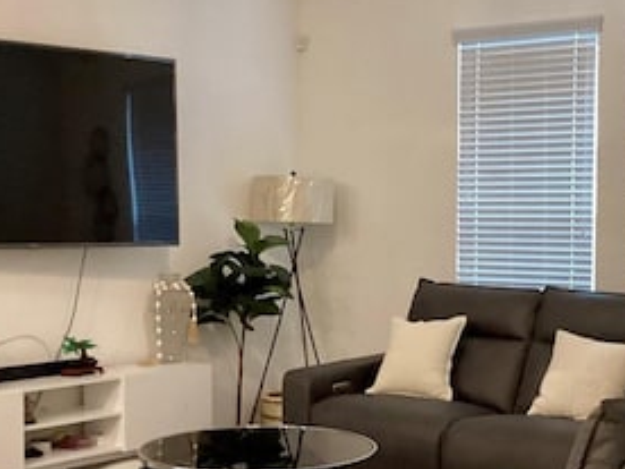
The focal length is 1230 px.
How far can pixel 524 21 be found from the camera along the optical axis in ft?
21.0

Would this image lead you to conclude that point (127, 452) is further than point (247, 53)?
No

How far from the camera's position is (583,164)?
6218 millimetres

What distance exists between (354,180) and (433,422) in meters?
2.16

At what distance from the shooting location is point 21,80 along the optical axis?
5.82m

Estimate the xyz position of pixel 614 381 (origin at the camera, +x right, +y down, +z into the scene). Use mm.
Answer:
(1310, 636, 5225)

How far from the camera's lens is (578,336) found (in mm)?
5555

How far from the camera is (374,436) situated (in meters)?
5.50

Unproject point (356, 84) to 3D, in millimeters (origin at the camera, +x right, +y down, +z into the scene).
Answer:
(260, -858, 7168)

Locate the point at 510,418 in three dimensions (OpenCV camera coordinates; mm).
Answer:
(865, 801, 5294)

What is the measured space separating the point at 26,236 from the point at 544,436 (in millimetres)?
2558

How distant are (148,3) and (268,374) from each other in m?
2.20

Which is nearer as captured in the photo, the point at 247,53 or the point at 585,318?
the point at 585,318

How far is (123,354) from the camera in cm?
642

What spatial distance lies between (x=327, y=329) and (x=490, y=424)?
2.22 meters

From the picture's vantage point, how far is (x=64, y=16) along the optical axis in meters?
6.18

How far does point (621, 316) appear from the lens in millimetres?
5493

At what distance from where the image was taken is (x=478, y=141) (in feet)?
21.8

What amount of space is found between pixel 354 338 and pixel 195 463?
9.66 feet

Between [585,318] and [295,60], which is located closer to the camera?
[585,318]

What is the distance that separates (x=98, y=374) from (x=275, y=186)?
1564mm
